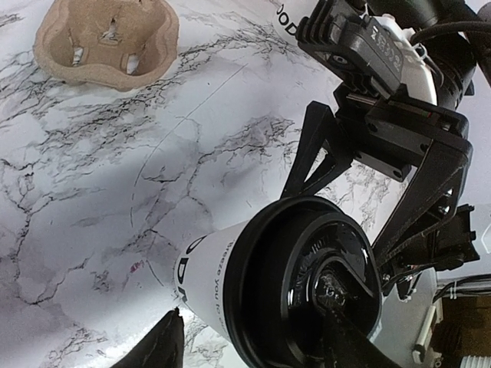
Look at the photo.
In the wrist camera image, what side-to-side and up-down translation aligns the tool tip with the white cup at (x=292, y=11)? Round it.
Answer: 0.05m right; 0.18m up
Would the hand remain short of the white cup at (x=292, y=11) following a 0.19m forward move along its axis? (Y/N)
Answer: Y
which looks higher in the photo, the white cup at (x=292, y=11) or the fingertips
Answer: the white cup at (x=292, y=11)
